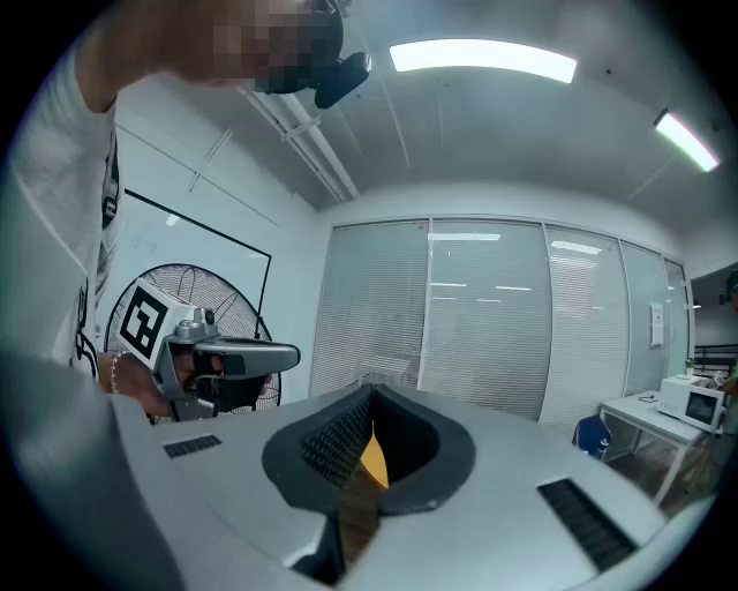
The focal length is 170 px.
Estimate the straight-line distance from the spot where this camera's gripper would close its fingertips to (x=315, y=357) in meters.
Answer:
1.906

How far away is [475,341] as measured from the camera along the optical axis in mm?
1327

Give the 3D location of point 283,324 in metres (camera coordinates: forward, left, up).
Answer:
(1.710, 0.924, -0.306)

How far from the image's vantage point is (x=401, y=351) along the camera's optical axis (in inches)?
60.11

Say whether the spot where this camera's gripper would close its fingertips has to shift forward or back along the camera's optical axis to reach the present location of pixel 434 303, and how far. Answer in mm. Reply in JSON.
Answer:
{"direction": "forward", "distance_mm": 1411}

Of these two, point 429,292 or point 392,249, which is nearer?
point 429,292

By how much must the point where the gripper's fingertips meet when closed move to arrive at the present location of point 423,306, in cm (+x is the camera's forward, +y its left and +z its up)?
(143.4, -48.9, -4.3)

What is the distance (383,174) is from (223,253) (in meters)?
2.055

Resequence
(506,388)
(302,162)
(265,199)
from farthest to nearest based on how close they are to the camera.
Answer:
(302,162) → (265,199) → (506,388)

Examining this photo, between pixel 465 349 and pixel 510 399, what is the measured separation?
0.611m

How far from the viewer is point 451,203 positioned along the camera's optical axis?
164.8cm

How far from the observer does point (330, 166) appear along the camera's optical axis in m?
1.833

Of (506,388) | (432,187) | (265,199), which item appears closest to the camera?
(506,388)

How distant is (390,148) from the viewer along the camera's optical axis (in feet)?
6.338

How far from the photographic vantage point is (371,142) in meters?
1.866

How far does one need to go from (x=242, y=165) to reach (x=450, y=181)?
2269 mm

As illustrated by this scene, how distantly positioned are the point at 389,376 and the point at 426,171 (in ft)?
7.800

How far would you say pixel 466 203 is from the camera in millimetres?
1591

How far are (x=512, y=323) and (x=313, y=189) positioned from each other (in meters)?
2.879

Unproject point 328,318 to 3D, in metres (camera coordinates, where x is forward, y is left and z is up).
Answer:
(1.844, 0.462, -0.240)

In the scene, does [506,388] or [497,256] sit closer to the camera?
[506,388]

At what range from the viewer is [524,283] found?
1.266m

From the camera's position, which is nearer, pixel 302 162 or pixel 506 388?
pixel 506 388

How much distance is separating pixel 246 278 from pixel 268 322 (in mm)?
471

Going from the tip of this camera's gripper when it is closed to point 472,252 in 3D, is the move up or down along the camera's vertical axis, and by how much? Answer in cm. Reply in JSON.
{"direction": "up", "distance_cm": 46.7}

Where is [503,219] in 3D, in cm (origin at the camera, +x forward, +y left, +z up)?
(141.5, -132.7, 76.1)

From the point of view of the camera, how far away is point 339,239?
2.004 meters
